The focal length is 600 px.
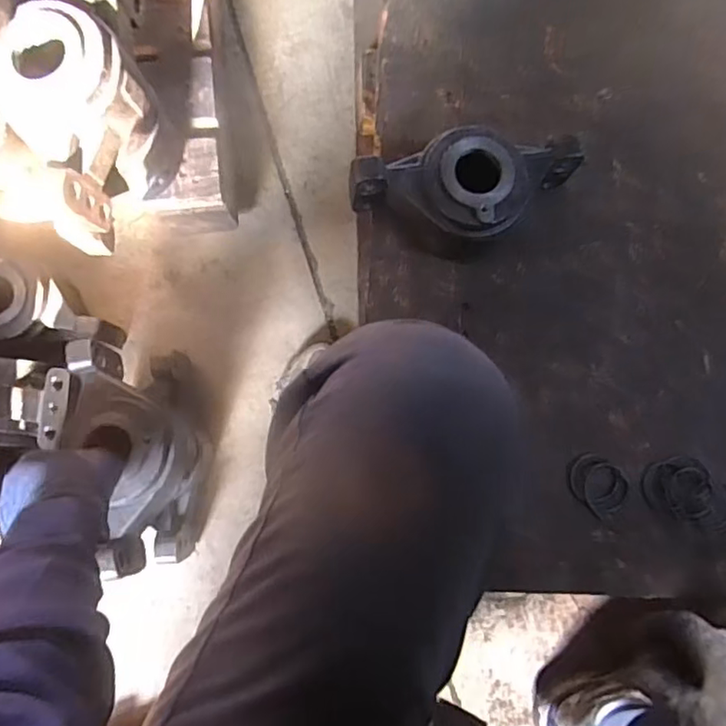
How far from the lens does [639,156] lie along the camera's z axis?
684mm

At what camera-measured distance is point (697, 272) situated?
681mm

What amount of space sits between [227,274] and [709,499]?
2.024 feet

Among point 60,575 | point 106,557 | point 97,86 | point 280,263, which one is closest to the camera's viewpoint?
point 60,575

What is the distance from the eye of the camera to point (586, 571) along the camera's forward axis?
0.619m

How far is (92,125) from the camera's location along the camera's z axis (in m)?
0.490

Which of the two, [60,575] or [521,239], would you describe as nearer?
[60,575]

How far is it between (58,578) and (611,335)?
571 mm

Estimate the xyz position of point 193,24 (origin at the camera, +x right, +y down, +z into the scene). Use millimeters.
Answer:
(-192, -383, 675)

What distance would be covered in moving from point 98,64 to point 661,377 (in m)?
0.626

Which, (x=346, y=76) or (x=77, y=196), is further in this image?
(x=346, y=76)

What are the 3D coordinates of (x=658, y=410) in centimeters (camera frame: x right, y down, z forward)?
(32.3, 5.2, 65.3)

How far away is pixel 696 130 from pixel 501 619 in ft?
2.041

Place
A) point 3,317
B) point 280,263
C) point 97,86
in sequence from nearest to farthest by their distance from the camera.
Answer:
point 97,86
point 3,317
point 280,263

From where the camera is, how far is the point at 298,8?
0.812 metres

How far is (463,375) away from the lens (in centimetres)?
27.5

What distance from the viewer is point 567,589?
24.03 inches

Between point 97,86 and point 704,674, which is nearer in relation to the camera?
point 704,674

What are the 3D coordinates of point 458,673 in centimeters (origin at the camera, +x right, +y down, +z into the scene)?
(11.5, 37.3, 71.7)

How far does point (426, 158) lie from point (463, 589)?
0.409 meters

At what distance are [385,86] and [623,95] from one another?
0.895ft

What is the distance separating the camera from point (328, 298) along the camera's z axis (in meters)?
0.762

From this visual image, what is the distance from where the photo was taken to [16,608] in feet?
1.037
